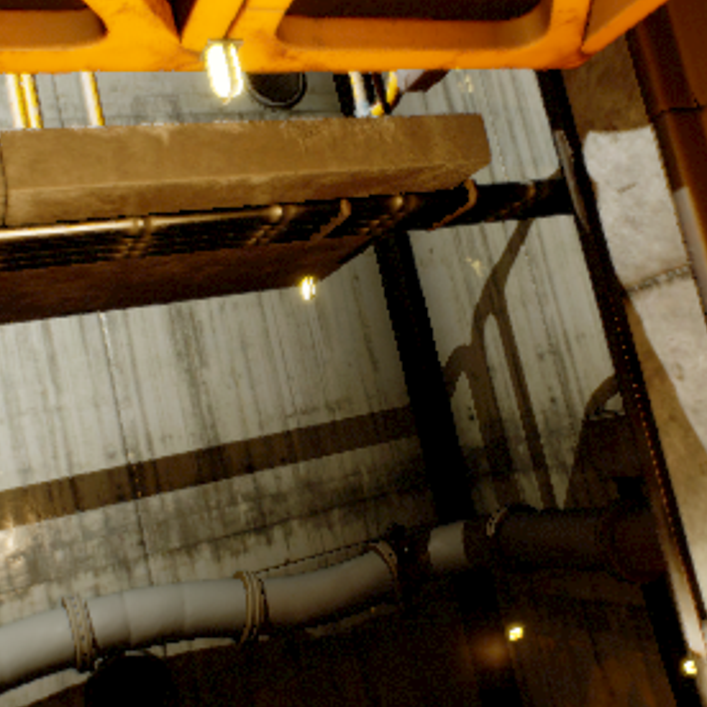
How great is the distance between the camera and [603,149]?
3.46 m

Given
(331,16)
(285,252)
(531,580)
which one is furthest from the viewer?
(531,580)

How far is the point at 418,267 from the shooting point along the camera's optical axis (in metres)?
9.62

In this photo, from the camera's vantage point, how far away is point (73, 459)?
8061 millimetres

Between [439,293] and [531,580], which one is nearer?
[531,580]

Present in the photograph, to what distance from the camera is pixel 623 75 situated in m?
3.30

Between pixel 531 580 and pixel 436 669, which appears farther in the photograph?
pixel 436 669

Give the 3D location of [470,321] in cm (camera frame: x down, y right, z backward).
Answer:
(-34, 124, -890)

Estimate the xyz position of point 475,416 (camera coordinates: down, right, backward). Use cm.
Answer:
(69, 132, -908)

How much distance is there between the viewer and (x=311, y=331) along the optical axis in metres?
9.46

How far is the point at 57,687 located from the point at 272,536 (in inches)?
99.9

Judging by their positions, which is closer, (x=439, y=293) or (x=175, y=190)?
(x=175, y=190)

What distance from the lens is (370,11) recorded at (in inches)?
85.4

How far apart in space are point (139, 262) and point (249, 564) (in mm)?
5466

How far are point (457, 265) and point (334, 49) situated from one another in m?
6.91

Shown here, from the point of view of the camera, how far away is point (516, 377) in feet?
27.4

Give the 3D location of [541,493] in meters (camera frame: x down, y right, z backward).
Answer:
(1.40, 1.87, -8.27)

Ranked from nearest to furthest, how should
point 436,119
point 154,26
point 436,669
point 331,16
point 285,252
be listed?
point 154,26 < point 331,16 < point 436,119 < point 285,252 < point 436,669

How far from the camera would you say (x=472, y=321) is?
885cm

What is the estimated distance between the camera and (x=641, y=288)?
3390mm

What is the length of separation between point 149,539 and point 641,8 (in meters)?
7.17

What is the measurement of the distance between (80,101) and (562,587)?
7173mm

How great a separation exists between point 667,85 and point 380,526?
711 cm
